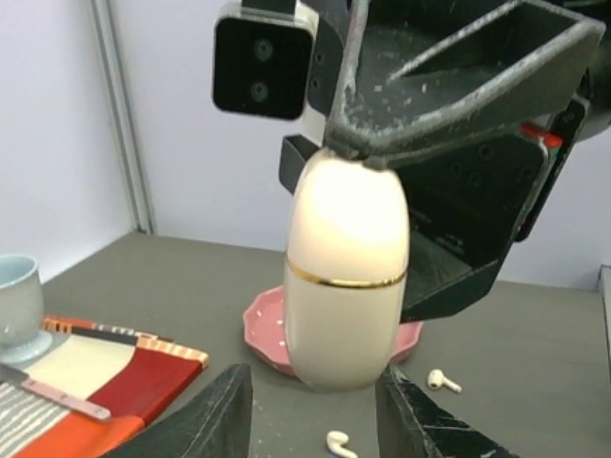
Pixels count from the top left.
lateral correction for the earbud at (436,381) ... Right.
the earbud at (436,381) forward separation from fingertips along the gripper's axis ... 199 millimeters.
